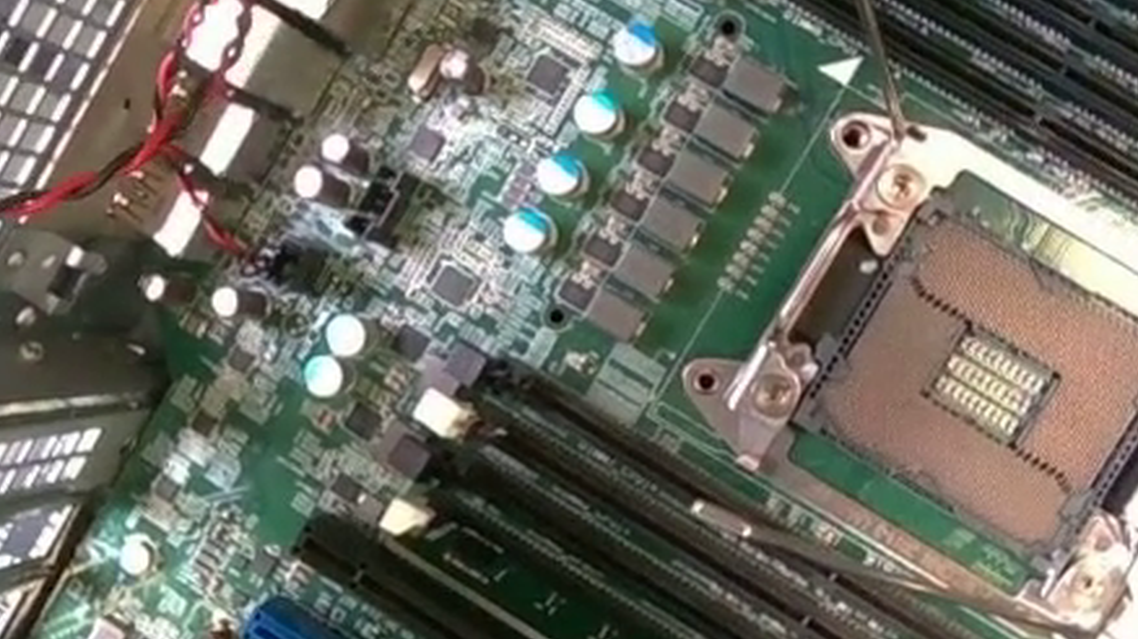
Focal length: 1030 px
Does the processor socket at <983, 377> measure less than 80 millimeters from side to side? Yes.
Looking at this photo, what's the depth of the processor socket at <983, 377> in mm? No need to be exact. Approx. 199 millimeters.
